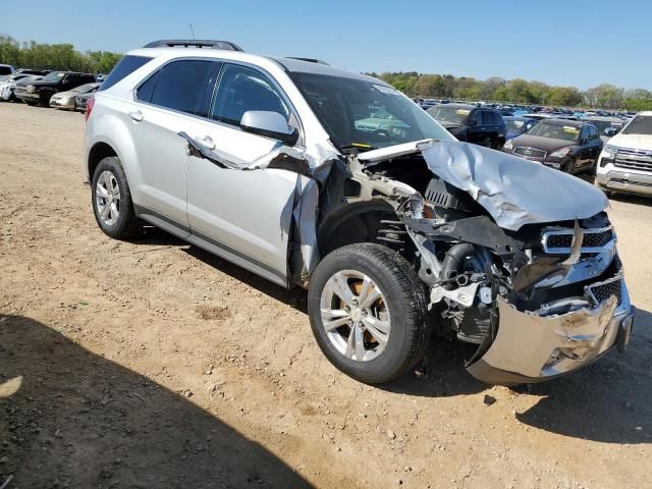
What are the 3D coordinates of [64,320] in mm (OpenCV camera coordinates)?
(-1793, 521, 3697)

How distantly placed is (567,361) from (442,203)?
107cm

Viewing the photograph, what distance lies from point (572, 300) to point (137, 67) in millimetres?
4314

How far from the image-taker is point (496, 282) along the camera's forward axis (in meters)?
2.74

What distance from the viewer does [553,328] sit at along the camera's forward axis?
2.60 metres

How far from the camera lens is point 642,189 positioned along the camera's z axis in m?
10.3

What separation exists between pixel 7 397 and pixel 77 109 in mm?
23601

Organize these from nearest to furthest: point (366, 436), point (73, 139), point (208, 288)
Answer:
point (366, 436)
point (208, 288)
point (73, 139)

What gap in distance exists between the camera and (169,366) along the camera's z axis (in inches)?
130

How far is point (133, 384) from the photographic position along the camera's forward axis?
306cm

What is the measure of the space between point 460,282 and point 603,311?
2.42 feet

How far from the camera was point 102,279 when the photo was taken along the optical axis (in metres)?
4.44

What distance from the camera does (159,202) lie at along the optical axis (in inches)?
180

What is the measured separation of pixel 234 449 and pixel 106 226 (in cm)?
340

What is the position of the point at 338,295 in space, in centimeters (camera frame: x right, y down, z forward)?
(8, 32, 330)

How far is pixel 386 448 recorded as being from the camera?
9.21ft

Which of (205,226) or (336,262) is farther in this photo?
(205,226)

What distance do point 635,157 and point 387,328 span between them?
373 inches

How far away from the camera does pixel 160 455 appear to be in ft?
8.29

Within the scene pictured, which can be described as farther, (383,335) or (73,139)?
(73,139)

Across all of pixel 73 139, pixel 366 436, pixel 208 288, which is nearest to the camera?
pixel 366 436

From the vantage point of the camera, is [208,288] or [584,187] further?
[208,288]

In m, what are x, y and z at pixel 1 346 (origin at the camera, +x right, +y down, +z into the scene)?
(-1.96, 0.62, 3.26)
